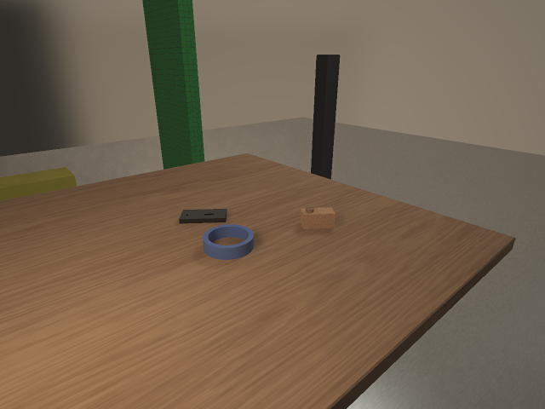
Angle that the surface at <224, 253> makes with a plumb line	0 degrees
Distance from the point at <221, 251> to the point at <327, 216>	23.9 centimetres
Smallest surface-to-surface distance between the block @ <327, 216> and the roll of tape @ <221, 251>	11.7 centimetres
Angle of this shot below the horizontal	23 degrees
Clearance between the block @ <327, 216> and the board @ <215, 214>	16.3 centimetres
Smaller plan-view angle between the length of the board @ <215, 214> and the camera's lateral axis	4 degrees
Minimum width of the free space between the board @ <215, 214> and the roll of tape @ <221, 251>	6.1 centimetres
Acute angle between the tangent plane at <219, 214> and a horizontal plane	2 degrees
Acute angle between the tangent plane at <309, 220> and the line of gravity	0 degrees
